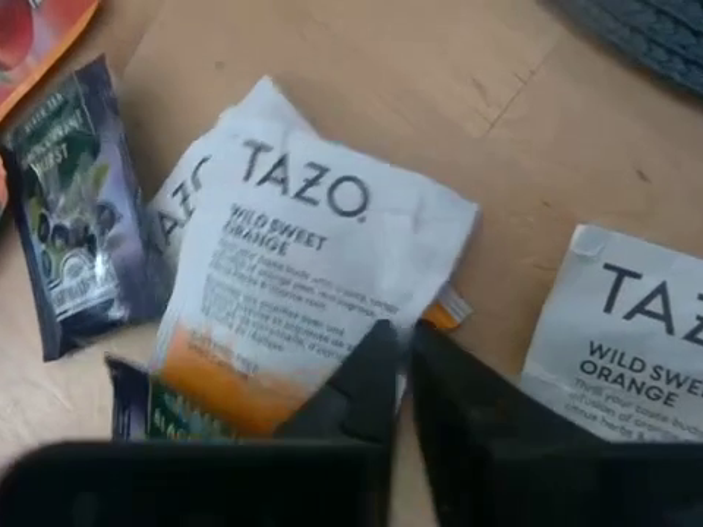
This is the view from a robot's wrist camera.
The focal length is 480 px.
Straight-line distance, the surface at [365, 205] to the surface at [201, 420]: 66 mm.
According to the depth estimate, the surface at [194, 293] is 120 mm from the camera.
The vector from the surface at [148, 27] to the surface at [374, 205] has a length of 92 mm.
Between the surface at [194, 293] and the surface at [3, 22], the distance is 118 mm.
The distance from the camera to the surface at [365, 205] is 108 mm.
